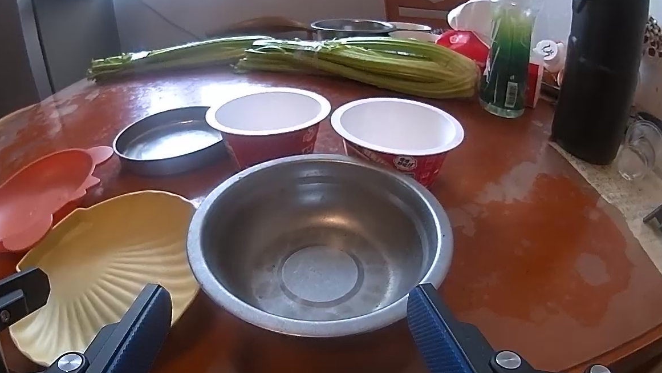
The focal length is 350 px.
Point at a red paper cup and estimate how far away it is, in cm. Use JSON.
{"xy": [252, 117], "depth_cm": 34.8}
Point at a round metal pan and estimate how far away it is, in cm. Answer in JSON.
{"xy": [177, 141], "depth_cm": 37.8}
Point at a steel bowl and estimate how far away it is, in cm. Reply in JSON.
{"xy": [300, 244], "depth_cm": 23.9}
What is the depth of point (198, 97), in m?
0.505
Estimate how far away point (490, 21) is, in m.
0.445
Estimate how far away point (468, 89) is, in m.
0.420
